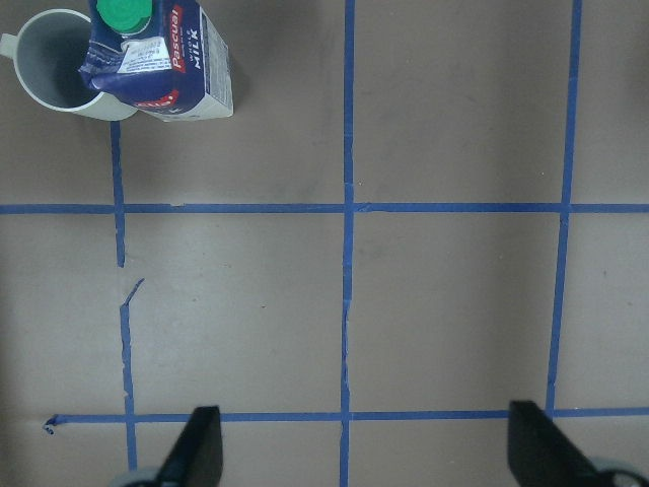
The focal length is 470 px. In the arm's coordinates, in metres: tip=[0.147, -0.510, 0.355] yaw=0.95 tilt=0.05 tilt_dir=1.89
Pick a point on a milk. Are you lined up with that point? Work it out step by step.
Milk: pixel (166, 62)
Spot straight below the gripper: (329, 272)
Offset right in the picture ~ -0.107 m
Offset up in the picture ~ 0.165 m
Picture right, in the arm's axes = (cos(yaw), sin(yaw)) = (cos(0.95), sin(0.95)) = (0.582, 0.813)
Picture up, in the arm's axes = (-sin(yaw), cos(yaw)) = (-0.813, 0.582)
Move = offset right * picture right + offset up * picture up = -0.107 * (0.582, 0.813) + 0.165 * (-0.813, 0.582) = (-0.196, 0.009) m
New position = tip + move = (0.147, -0.510) + (-0.196, 0.009) = (-0.049, -0.501) m
Length of the move = sqrt((-0.196)**2 + 0.009**2) = 0.196 m
Lined up (within 0.02 m)? 0.196 >= 0.02, so no
